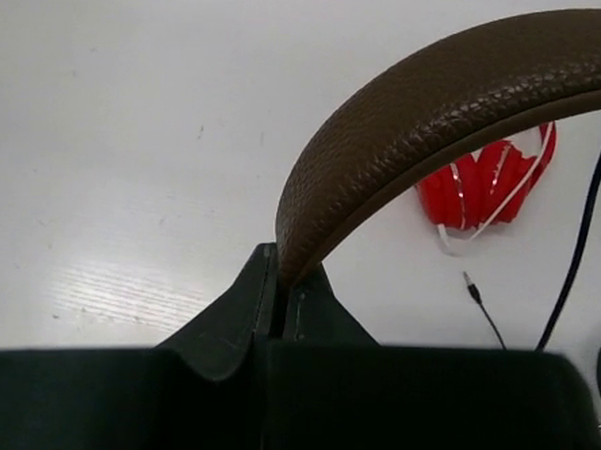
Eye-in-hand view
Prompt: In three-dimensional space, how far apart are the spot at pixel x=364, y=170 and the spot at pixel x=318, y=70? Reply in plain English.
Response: Roughly 0.512 m in a straight line.

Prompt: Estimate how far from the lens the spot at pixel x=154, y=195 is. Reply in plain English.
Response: Looks like 0.539 m.

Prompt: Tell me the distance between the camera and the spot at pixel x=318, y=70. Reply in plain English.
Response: Roughly 0.586 m.

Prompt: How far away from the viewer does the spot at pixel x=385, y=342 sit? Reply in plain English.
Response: Somewhere near 0.517 m.

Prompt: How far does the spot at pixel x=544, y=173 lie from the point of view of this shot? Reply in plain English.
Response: Maybe 0.571 m.

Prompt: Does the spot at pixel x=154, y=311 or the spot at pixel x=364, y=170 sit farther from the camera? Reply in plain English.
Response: The spot at pixel x=154, y=311 is the farther one.

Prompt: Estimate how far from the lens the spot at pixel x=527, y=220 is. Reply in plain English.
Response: 0.556 m from the camera.

